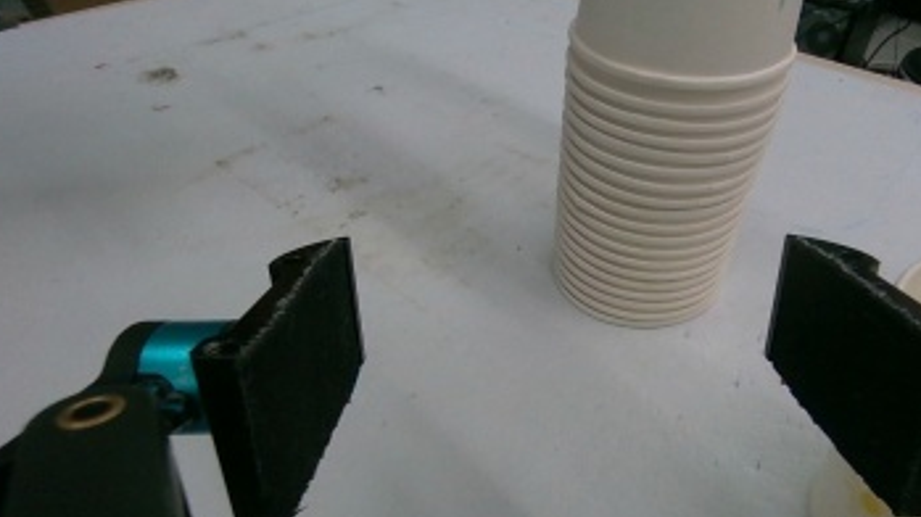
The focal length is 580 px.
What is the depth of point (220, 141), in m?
0.332
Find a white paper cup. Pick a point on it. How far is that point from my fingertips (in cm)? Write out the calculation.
Where the fingertips would meet: pixel (564, 336), depth ≈ 11.2 cm
White paper cup: pixel (676, 32), depth ≈ 15.5 cm
Forward = object depth − fingertip depth = 15.5 − 11.2 = 4.3 cm
Right of the fingertips ≈ 3.4 cm
Down from the fingertips ≈ -8.0 cm
Total distance = √(forward² + right² + down²) = √(4.3² + 3.4² + (-8.0)²) = 9.7 cm
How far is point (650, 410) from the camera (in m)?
0.201
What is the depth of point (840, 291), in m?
0.089
